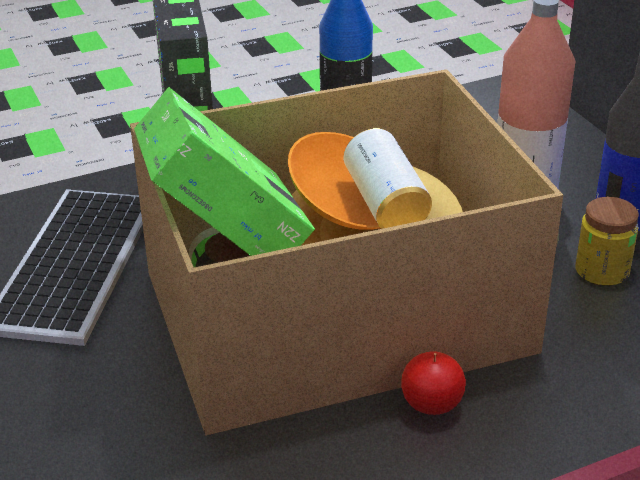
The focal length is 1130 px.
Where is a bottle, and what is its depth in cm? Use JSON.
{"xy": [538, 89], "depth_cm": 137.5}
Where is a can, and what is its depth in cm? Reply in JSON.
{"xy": [386, 179], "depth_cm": 124.5}
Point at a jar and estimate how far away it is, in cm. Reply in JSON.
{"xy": [607, 241], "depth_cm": 135.9}
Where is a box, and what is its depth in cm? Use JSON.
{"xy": [218, 178], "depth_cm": 111.9}
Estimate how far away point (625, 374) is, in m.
1.275
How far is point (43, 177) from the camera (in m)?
2.817
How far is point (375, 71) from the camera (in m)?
3.256
